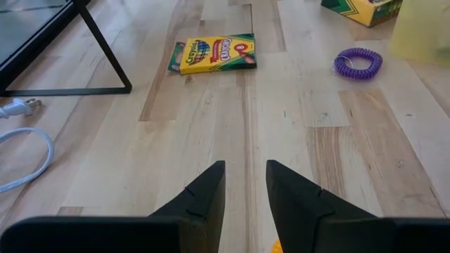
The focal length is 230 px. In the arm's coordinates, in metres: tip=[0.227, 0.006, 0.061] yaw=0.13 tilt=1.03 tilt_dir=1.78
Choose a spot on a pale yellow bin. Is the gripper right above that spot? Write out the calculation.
Pale yellow bin: pixel (420, 36)
Going straight down, the gripper lands at: (254, 219)
Gap right in the picture ≈ 0.184 m
Gap up in the picture ≈ 0.167 m
Picture right, in the arm's axes = (cos(yaw), sin(yaw)) = (cos(0.13), sin(0.13)) = (0.992, 0.130)
Picture up, in the arm's axes = (-sin(yaw), cos(yaw)) = (-0.130, 0.992)
Move = gap right · picture right + gap up · picture up = 0.184 · (0.992, 0.130) + 0.167 · (-0.130, 0.992) = (0.161, 0.190) m
Target = tip + move = (0.227, 0.006) + (0.161, 0.190) = (0.388, 0.196) m
Length of the move = √(0.161² + 0.190²) = 0.249 m
Lined up (within 0.02 m)? 0.249 ≥ 0.02, so no
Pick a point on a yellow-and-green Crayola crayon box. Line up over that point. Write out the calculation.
Yellow-and-green Crayola crayon box: pixel (219, 53)
Going straight down, the gripper lands at: (254, 219)
Gap right in the picture ≈ -0.030 m
Gap up in the picture ≈ 0.211 m
Picture right, in the arm's axes = (cos(yaw), sin(yaw)) = (cos(0.13), sin(0.13)) = (0.992, 0.130)
Picture up, in the arm's axes = (-sin(yaw), cos(yaw)) = (-0.130, 0.992)
Move = gap right · picture right + gap up · picture up = -0.030 · (0.992, 0.130) + 0.211 · (-0.130, 0.992) = (-0.057, 0.205) m
Target = tip + move = (0.227, 0.006) + (-0.057, 0.205) = (0.170, 0.211) m
Length of the move = √((-0.057)² + 0.205²) = 0.213 m
Lined up already (within 0.02 m)? 0.213 ≥ 0.02, so no
